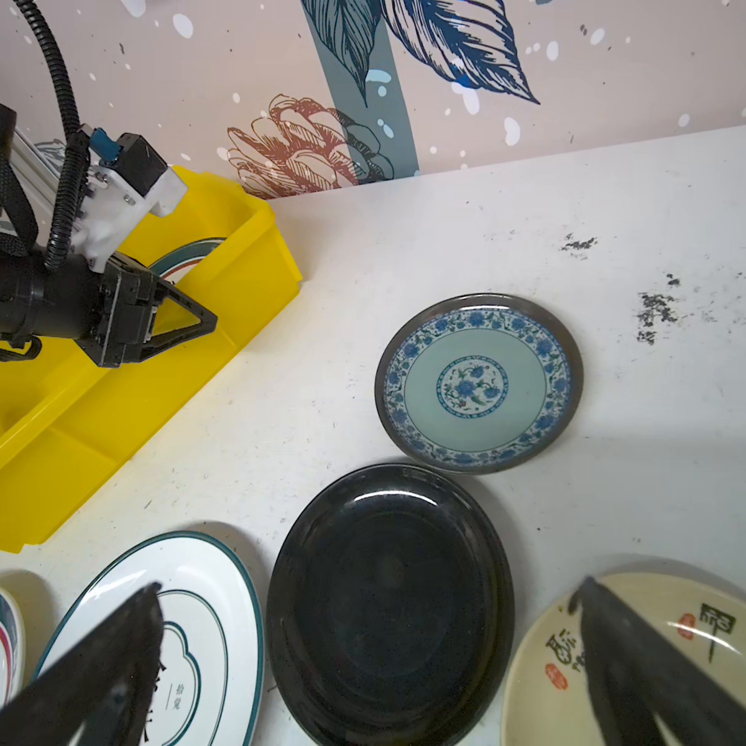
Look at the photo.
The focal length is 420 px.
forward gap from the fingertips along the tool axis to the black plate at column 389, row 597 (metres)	0.11
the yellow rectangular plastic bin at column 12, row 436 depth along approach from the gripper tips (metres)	0.20
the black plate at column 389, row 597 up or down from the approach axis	down
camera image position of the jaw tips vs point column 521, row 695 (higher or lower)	higher
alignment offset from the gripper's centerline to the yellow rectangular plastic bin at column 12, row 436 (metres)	0.27 left, 0.10 down
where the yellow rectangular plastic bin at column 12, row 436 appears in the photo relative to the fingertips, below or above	above
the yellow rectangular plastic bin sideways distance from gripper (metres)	0.27 left
